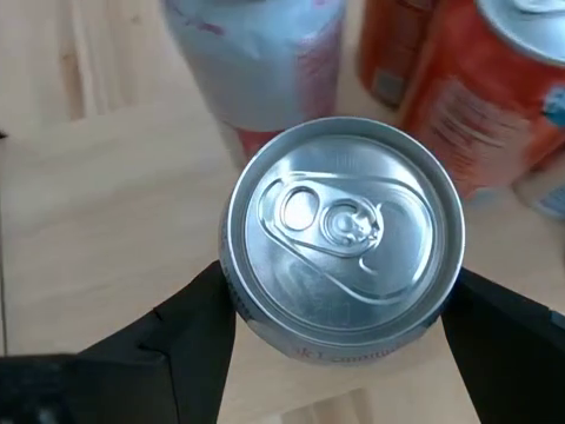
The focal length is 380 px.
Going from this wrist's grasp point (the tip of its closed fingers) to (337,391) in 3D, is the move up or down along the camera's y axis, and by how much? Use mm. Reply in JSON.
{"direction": "down", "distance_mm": 72}

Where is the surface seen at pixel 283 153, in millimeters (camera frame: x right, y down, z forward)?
(0, -14, 91)

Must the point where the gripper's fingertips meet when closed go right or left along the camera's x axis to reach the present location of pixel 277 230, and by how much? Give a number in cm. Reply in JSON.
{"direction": "left", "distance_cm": 2.0}

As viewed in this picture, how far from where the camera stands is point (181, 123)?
0.240m

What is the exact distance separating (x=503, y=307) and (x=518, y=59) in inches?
2.72

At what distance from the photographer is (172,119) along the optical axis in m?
0.242

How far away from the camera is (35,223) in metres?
0.228

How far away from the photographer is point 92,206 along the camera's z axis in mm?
228

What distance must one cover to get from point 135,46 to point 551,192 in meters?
0.314

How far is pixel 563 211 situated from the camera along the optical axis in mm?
190

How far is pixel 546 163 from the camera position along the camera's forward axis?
177 millimetres

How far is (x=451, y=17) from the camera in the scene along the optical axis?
0.113 m

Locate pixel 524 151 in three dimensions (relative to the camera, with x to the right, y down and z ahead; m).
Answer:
(0.085, -0.021, 0.127)

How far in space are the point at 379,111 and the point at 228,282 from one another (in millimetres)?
178

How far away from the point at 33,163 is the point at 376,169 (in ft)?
0.753

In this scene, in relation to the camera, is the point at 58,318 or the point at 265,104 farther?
the point at 58,318

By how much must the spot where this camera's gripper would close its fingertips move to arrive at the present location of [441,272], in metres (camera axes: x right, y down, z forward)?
(0.017, -0.005, -0.026)

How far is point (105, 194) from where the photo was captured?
23.0 cm

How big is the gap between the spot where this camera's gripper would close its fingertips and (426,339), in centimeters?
11.2

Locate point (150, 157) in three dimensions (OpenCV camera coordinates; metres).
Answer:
(-0.079, -0.033, 0.235)

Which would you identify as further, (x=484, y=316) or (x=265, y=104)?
(x=265, y=104)

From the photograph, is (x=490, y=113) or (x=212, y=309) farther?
(x=490, y=113)

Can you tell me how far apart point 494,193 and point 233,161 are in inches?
6.04

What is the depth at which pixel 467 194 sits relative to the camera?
0.557 feet

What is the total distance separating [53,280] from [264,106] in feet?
0.517

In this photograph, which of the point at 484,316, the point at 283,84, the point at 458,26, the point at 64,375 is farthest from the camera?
the point at 283,84

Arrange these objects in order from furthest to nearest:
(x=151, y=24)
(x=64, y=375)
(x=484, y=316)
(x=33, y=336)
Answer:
(x=151, y=24) > (x=33, y=336) > (x=484, y=316) > (x=64, y=375)
